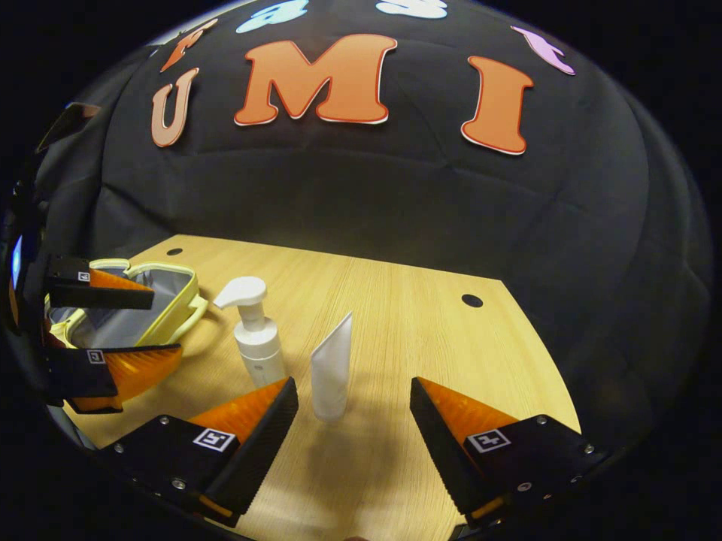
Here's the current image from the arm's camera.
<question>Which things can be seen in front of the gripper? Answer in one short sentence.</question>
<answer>There is a white pump bottle, a white tube, a grey case with yellow edges, a table, and colourful letters on a dark cloth.</answer>
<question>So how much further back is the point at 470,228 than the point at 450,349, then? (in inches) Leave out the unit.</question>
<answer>6.6</answer>
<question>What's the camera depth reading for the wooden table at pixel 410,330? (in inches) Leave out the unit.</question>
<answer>15.6</answer>
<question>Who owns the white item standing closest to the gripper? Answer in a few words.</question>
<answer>Can't tell from the photo.</answer>
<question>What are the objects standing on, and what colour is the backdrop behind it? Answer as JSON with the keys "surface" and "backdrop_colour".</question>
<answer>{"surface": "light wooden table", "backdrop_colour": "black"}</answer>
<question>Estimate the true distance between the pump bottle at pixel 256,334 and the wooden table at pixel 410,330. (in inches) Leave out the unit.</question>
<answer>10.9</answer>
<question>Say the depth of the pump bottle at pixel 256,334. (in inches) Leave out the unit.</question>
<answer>7.7</answer>
